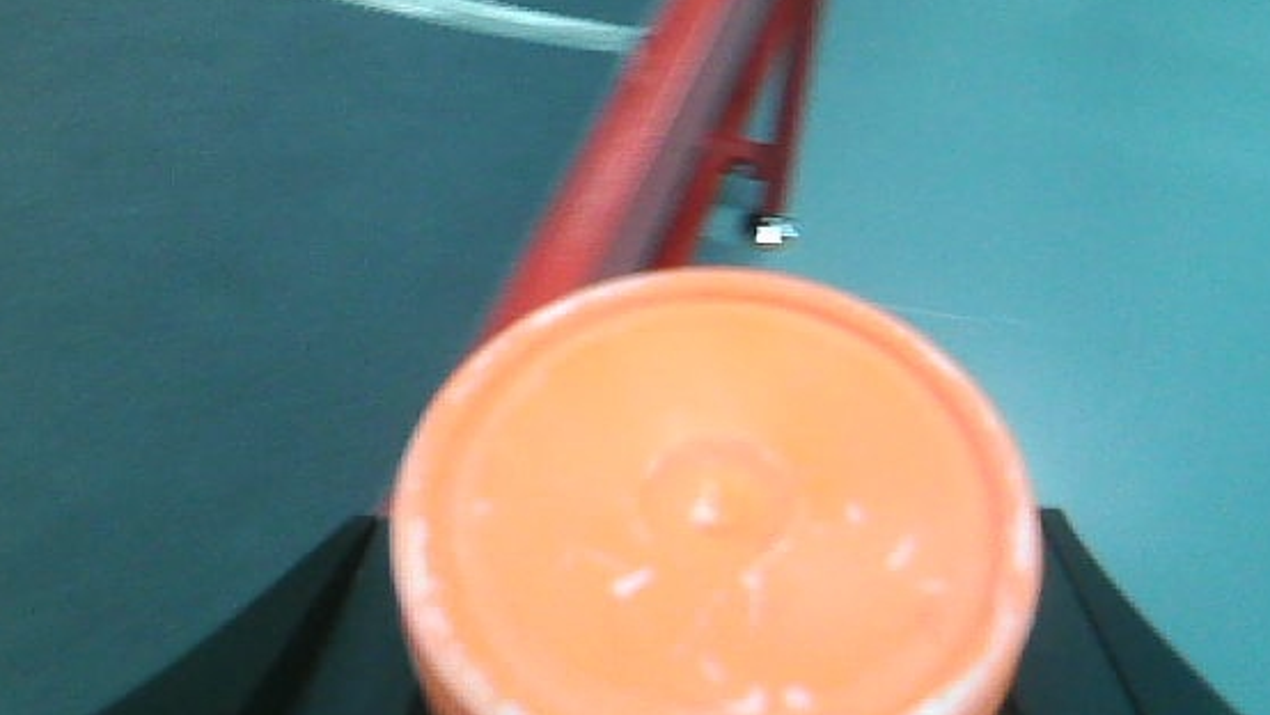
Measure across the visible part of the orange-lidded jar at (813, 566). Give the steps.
Real size ≈ 5.0 cm
Edges: (393, 566), (1041, 566)
Size in the image = 1041 − 393 = 648 px
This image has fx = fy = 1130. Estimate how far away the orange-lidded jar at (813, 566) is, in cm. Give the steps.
Distance = focal length × real size ÷ size in the image = 1130 × 5.0 ÷ 648 = 8.7 cm
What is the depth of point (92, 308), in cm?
48.3
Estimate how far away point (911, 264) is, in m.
1.873
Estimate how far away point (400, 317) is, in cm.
48.4
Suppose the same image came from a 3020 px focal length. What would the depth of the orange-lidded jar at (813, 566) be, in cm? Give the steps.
Distance = focal length × real size ÷ size in the image = 3020 × 5.0 ÷ 648 = 23.3 cm
